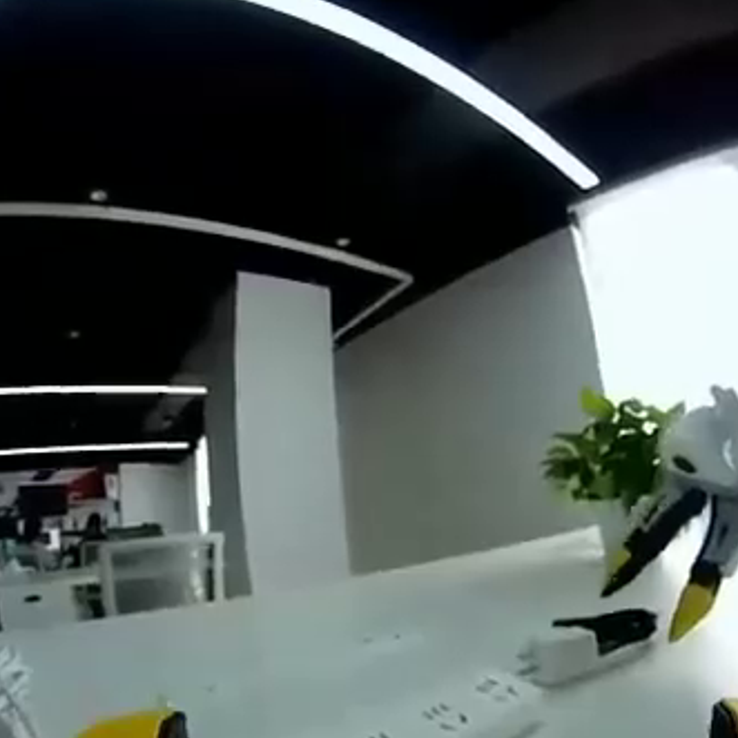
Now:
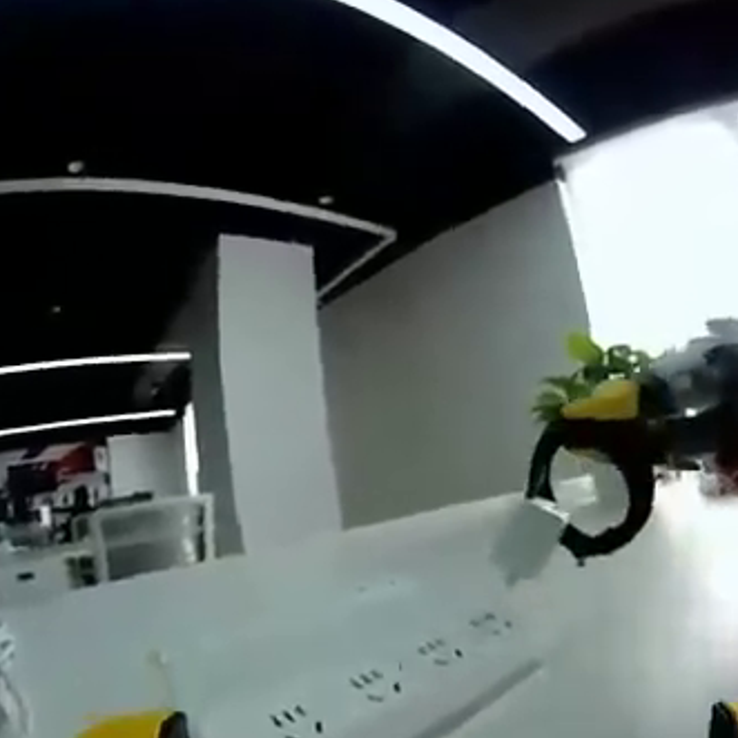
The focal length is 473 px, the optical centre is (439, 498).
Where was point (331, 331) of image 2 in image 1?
[345, 372]
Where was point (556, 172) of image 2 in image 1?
[570, 219]
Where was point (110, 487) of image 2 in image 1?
[120, 515]
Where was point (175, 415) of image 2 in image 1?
[187, 448]
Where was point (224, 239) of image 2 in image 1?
[242, 277]
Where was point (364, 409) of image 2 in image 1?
[376, 452]
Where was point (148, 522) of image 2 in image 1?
[157, 557]
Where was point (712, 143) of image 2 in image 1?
[722, 188]
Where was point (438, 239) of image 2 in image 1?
[453, 285]
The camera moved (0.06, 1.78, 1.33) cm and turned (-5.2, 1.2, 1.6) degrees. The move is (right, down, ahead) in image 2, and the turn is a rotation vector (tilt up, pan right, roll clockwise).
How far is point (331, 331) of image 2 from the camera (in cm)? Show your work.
In image 1: (345, 372)
Lens distortion: too large to triangulate
Depth by eye: about 424.4 cm
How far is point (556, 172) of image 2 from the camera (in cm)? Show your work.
In image 1: (570, 219)
Lens distortion: too large to triangulate
Depth by eye: about 232.0 cm
